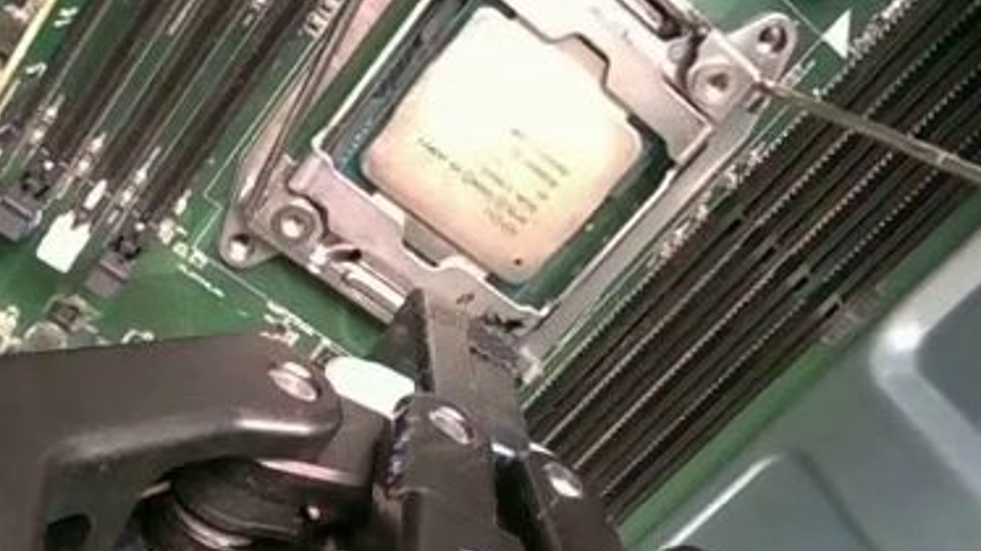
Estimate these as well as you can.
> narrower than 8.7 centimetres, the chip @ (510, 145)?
yep
